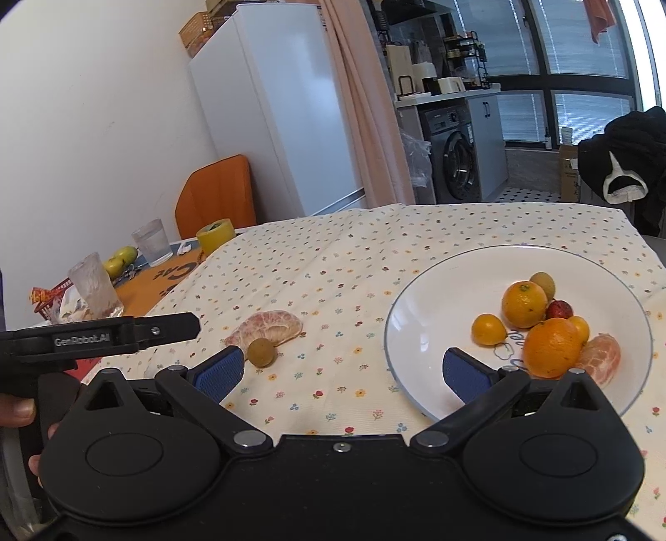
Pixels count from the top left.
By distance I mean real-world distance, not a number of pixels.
The vector from the spot at 195,294 to the spot at 527,171 has a length of 271 cm.
Seen from the camera, of the spot at 544,122 and the spot at 475,417 the further one is the spot at 544,122.
The z-distance from the camera to the spot at 139,152 is 107 cm.
The scene depth at the spot at 150,125 is 107 cm.
From where the picture was taken, the spot at 135,303 is about 50 cm away.
By my estimate, the spot at 195,294 is 42 cm from the camera.
From the viewpoint of this photo, the spot at 527,171 is 223 cm away.
